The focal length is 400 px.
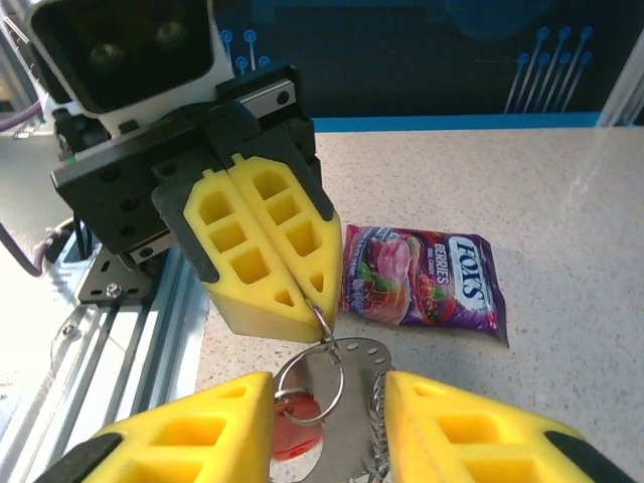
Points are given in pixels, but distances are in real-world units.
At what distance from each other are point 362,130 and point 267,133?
1.804 ft

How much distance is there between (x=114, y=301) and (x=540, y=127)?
706 mm

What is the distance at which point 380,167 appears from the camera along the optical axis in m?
0.564

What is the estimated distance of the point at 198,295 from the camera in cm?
39.2

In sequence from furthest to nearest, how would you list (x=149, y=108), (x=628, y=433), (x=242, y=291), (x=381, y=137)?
(x=381, y=137) → (x=628, y=433) → (x=149, y=108) → (x=242, y=291)

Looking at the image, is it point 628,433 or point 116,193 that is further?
point 628,433

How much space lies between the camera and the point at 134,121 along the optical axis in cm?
14.4

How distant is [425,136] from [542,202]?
0.696ft

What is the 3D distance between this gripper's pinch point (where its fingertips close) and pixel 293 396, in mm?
31

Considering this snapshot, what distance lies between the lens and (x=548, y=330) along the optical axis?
364 mm

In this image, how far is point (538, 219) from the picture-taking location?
0.483m

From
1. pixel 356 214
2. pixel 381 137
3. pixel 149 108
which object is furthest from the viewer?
pixel 381 137

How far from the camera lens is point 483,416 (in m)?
0.070

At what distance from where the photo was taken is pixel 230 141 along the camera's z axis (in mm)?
137

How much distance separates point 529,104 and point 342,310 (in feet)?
1.918

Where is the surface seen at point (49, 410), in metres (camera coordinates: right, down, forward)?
(-0.213, 0.128, 0.304)

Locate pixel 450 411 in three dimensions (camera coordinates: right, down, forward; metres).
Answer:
(0.023, 0.030, 0.071)

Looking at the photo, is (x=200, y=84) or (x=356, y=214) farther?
(x=356, y=214)

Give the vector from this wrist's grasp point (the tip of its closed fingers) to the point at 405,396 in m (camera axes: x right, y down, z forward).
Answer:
(0.014, -0.006, -0.018)

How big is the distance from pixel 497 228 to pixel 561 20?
0.405 metres

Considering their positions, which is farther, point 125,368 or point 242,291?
point 125,368

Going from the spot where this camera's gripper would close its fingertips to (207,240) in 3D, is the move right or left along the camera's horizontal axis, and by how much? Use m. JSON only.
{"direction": "left", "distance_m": 0.038}

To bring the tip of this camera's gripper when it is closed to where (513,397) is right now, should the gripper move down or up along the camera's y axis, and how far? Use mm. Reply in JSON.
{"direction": "down", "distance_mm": 89}

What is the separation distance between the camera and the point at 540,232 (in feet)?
1.524

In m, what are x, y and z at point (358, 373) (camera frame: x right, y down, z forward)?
(0.011, 0.041, 0.127)

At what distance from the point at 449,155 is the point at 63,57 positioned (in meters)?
0.567

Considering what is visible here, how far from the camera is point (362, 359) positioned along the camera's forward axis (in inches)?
5.01
